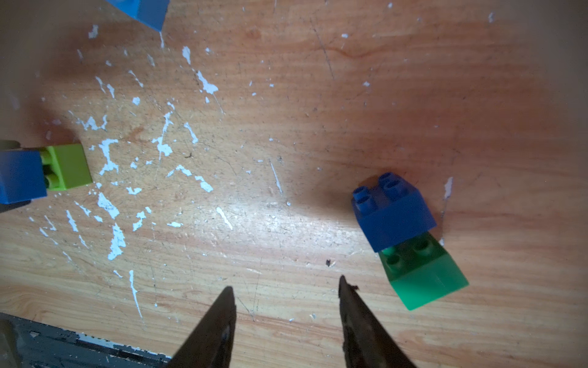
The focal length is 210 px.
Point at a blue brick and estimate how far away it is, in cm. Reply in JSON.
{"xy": [393, 213], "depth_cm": 10.1}
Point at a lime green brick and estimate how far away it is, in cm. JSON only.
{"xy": [423, 272], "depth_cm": 10.5}
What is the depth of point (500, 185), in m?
0.12
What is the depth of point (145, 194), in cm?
16.7
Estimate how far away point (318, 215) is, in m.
0.14
